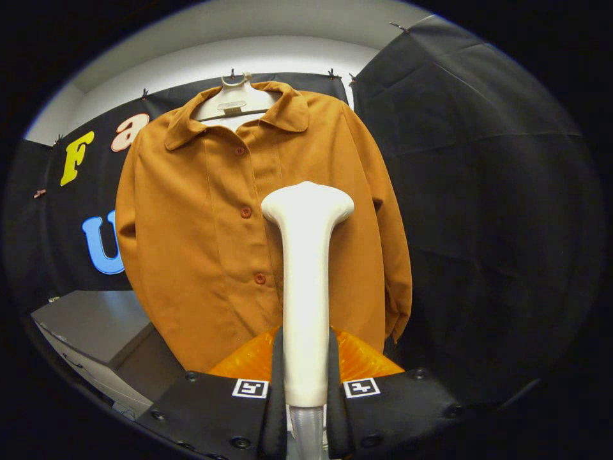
Need to know the nearer one: the shirt at (201, 243) or the garment steamer at (306, 255).
Answer: The garment steamer.
How far back from the lens is the point at (393, 180)?
Answer: Around 80 centimetres.
The point at (265, 293) is how far from the camera?
Answer: Around 26 centimetres.
I'd like the distance from the camera to the point at (198, 234).
Answer: Around 26 centimetres.
Please estimate how far the garment steamer at (306, 255) lies from the shirt at (201, 243).
Answer: Around 18 centimetres.
what depth is the point at (449, 256) at
Answer: Around 54 centimetres.
Depth to the point at (246, 137), please.
Answer: Around 27 centimetres.
What's the range from the camera to the point at (166, 133)?
Answer: Around 26 centimetres.
